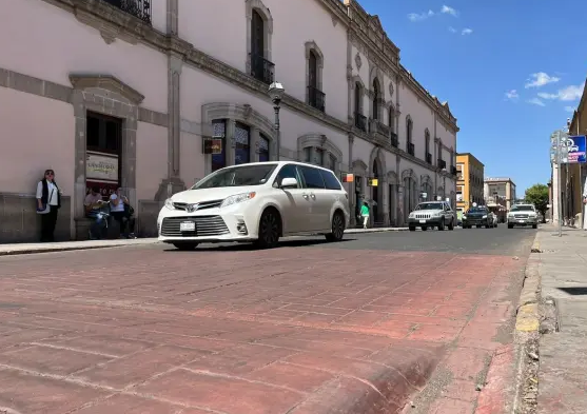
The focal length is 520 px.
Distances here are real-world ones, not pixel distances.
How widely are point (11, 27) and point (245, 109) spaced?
907 cm

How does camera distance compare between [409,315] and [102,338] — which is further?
[409,315]

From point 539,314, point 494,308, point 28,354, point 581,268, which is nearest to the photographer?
point 28,354

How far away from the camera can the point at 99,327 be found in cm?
338

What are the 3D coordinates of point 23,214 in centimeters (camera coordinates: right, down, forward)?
(-599, 16, 1152)

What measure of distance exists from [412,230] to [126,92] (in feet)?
53.9

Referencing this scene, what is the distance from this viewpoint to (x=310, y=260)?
7706 mm

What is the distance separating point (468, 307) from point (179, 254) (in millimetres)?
5776

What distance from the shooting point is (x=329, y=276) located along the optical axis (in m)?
6.04

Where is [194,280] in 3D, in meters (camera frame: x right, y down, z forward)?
(-1.08, 0.81, 5.65)

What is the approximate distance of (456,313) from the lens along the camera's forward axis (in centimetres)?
410

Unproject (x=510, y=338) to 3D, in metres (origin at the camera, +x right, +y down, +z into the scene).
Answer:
(1.38, 0.84, 3.27)

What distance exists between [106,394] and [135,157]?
13289mm

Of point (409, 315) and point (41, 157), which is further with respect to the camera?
point (41, 157)

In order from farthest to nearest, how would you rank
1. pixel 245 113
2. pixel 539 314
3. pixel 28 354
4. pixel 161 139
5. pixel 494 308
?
pixel 245 113 > pixel 161 139 > pixel 494 308 > pixel 539 314 > pixel 28 354

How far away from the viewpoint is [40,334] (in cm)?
315

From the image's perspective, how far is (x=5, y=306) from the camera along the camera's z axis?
4.12 metres

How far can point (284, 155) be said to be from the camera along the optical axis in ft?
74.7

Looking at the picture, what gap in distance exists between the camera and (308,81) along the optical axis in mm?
25663

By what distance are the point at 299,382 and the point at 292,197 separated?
317 inches

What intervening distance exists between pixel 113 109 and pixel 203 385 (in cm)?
1290

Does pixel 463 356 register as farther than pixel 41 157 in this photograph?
No

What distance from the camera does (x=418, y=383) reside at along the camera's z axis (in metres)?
2.57
